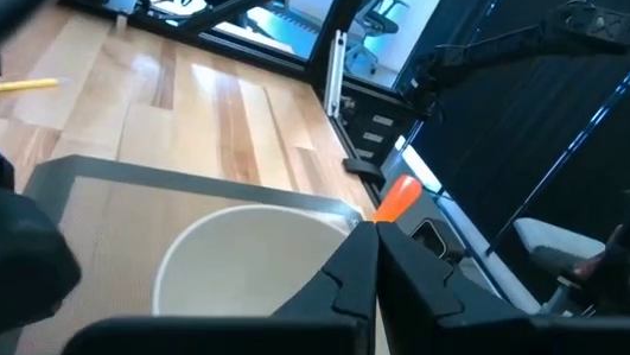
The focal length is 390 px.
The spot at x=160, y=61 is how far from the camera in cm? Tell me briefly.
About 53.7 cm.

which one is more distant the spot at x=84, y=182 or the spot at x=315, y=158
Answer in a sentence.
That would be the spot at x=315, y=158.

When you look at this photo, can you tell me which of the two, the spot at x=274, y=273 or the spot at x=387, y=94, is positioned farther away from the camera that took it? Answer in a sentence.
The spot at x=387, y=94 is further away.

